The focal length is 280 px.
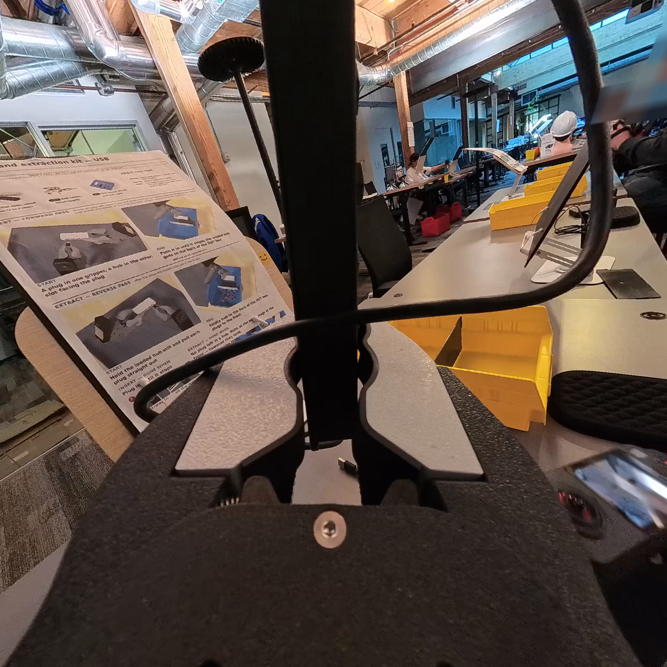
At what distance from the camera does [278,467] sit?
7.0 cm

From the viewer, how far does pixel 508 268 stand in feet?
3.275

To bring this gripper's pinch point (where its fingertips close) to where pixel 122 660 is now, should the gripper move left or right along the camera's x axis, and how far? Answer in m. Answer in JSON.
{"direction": "left", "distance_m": 0.026}

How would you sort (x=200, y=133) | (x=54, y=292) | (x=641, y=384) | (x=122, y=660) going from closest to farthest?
(x=122, y=660), (x=54, y=292), (x=641, y=384), (x=200, y=133)

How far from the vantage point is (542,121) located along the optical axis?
492.0 centimetres

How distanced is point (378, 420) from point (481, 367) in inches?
21.05

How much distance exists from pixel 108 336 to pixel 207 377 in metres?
0.337

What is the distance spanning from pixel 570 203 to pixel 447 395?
1996 mm

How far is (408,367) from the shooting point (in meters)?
0.093

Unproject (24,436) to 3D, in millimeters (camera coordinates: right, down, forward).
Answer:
(-2532, 848, 2296)

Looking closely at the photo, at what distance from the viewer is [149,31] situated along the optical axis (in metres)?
2.237

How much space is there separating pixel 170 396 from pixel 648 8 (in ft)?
26.064

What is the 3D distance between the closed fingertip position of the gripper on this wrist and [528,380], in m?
0.316

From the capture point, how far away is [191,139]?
259.6cm

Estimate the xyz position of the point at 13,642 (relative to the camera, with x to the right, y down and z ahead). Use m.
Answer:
(-0.373, 0.360, 0.326)

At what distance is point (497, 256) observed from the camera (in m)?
1.133

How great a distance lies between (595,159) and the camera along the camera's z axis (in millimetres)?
79

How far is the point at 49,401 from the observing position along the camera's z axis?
2686 millimetres

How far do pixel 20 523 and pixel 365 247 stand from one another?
2.326m

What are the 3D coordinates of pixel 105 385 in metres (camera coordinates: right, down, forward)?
(-0.263, 0.059, 0.323)

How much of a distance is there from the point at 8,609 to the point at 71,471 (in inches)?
75.41

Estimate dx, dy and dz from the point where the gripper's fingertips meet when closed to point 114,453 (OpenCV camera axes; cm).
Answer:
(-24.6, 14.4, 17.2)

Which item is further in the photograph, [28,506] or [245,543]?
[28,506]

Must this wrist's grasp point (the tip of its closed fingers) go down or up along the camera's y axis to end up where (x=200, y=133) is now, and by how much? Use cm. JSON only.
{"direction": "up", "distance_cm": 183.1}

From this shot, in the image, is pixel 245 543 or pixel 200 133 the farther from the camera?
pixel 200 133

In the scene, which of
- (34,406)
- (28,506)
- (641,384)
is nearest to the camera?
(641,384)

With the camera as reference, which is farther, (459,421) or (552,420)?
(552,420)
